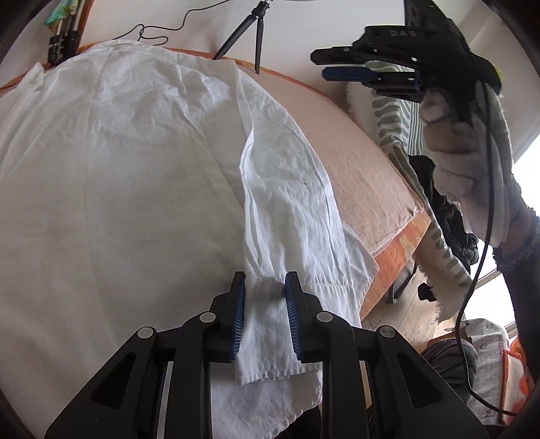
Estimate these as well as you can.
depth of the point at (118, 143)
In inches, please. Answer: approximately 5.2 in
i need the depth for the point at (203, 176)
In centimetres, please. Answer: approximately 15.5 cm
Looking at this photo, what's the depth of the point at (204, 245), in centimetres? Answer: approximately 12.5 cm
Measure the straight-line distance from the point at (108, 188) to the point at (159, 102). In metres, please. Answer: approximately 0.128 m
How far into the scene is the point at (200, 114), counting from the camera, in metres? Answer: approximately 0.195 m
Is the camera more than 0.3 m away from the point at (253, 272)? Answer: nope
